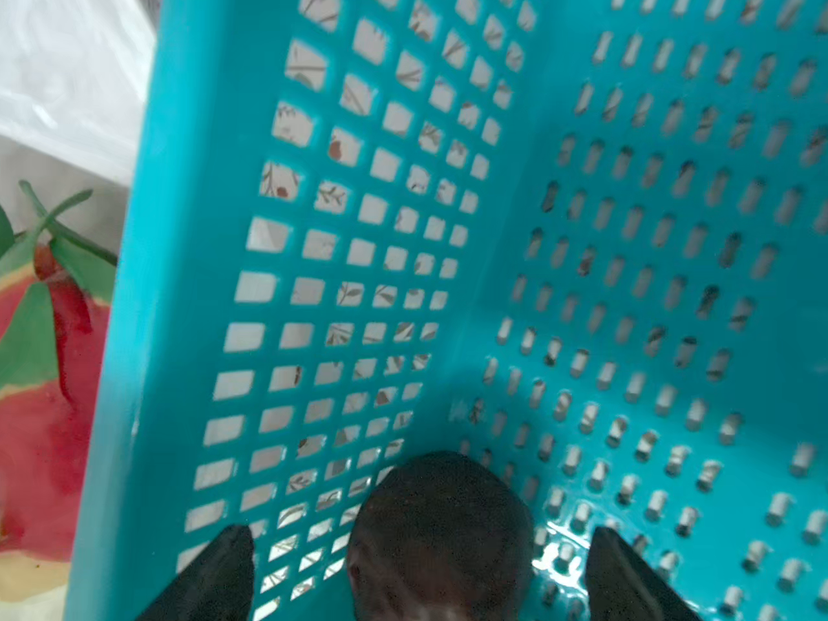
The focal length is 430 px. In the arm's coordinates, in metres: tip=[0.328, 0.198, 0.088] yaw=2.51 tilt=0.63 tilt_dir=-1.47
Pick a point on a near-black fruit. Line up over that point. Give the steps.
Near-black fruit: at (435, 566)
Where the gripper would land: (488, 464)
Error right in the image ≈ -0.005 m
Error up in the image ≈ -0.016 m
Image right, in the arm's axes = (cos(yaw), sin(yaw)) = (cos(2.51), sin(2.51)) = (-0.807, 0.590)
Image up, in the arm's axes = (-sin(yaw), cos(yaw)) = (-0.590, -0.807)
Move = error right · image right + error up · image up = -0.005 · (-0.807, 0.590) + (-0.016) · (-0.590, -0.807) = (0.013, 0.010) m
New position = tip + move = (0.328, 0.198) + (0.013, 0.010) = (0.341, 0.208) m
Length of the move = √(0.013² + 0.010²) = 0.016 m
Lined up before moving (within 0.02 m)? 0.016 < 0.02, so yes
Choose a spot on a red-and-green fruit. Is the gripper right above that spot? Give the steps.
Red-and-green fruit: at (19, 384)
Where the gripper would land: (488, 464)
Error right in the image ≈ -0.140 m
Error up in the image ≈ 0.025 m
Image right, in the arm's axes = (cos(yaw), sin(yaw)) = (cos(2.51), sin(2.51)) = (-0.807, 0.590)
Image up, in the arm's axes = (-sin(yaw), cos(yaw)) = (-0.590, -0.807)
Move = error right · image right + error up · image up = -0.140 · (-0.807, 0.590) + 0.025 · (-0.590, -0.807) = (0.098, -0.103) m
New position = tip + move = (0.328, 0.198) + (0.098, -0.103) = (0.426, 0.095) m
Length of the move = √(0.098² + (-0.103)²) = 0.142 m
Lined up (within 0.02 m)? 0.142 ≥ 0.02, so no
